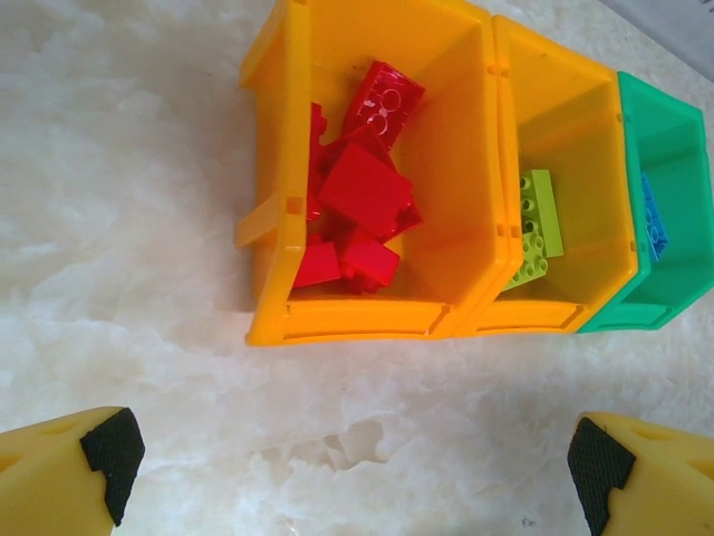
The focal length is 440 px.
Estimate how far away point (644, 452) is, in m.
0.072
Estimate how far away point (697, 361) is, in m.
0.468
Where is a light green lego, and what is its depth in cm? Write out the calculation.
Pixel: (539, 212)
Opposite edges: (531, 170), (546, 256)
Apparent span = sqrt((546 - 531)^2 + (256 - 170)^2) = 87 px
Real span ≈ 6.2 cm
Depth = focal length * real span / apparent span = 440 * 6.2 / 87 = 31.4 cm
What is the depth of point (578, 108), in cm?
31.2
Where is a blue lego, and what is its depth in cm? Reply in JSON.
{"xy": [655, 228], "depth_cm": 34.1}
